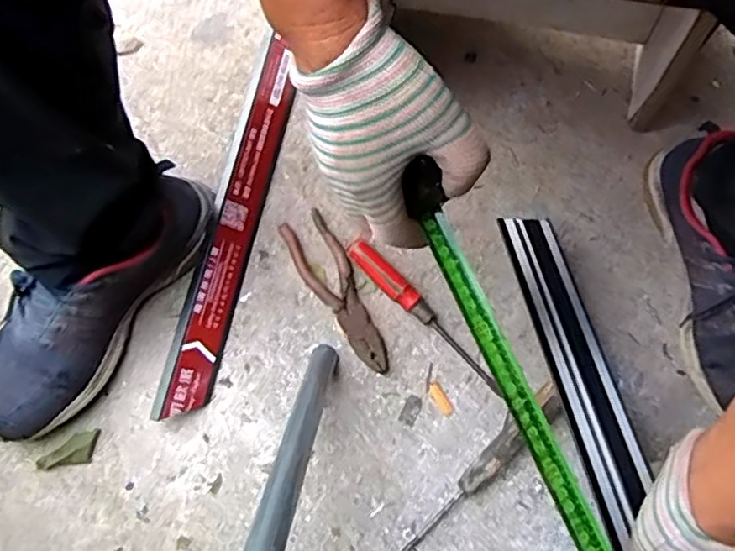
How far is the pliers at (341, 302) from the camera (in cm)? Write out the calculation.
Edges: (284, 223), (385, 374)
Real size across the line of sight ≈ 17.9 cm
Size in the image = sqrt((385 - 284)^2 + (374 - 223)^2) = 182 px
Focal length ≈ 630 px
Depth = focal length * real size / size in the image = 630 * 17.9 / 182 = 62.0 cm
